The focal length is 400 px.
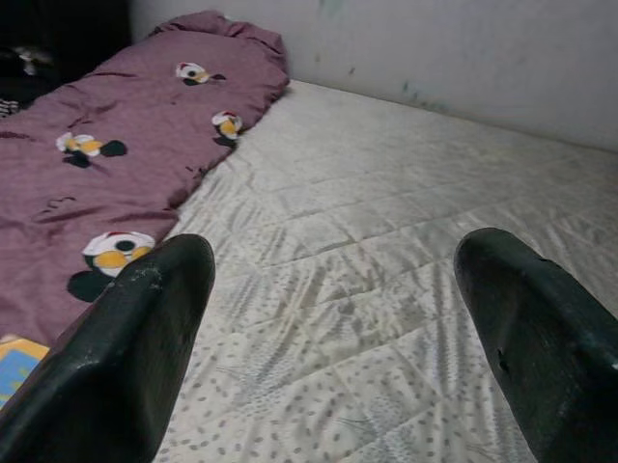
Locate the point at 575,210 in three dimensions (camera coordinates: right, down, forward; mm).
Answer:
(606, -52, 890)

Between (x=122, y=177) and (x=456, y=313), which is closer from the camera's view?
(x=456, y=313)

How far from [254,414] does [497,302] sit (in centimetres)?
40.2

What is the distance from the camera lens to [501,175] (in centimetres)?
97.3

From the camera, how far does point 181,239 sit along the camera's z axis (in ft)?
0.297

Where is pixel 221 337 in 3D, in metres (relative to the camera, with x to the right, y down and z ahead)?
(-0.113, 0.132, 0.496)

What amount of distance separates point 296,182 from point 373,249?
0.757ft

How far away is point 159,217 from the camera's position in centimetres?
63.8

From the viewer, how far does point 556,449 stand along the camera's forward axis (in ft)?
0.213

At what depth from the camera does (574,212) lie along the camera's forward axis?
2.893 feet

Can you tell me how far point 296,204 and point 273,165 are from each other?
14.7 cm

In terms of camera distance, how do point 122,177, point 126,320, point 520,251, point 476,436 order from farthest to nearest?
point 122,177
point 476,436
point 520,251
point 126,320

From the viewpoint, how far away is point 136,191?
2.187 ft

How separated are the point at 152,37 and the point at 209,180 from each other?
0.706m

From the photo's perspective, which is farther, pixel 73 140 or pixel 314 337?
pixel 73 140

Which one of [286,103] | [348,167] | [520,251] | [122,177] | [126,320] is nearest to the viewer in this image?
[126,320]

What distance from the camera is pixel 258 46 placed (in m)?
1.183

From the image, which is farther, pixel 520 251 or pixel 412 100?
pixel 412 100

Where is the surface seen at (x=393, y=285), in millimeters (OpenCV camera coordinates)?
(129, 83, 612)

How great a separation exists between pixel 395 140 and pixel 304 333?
68.3 cm

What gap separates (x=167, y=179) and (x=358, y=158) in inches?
17.24

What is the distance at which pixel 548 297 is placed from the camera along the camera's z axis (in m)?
0.065

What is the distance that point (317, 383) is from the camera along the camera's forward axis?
1.523ft
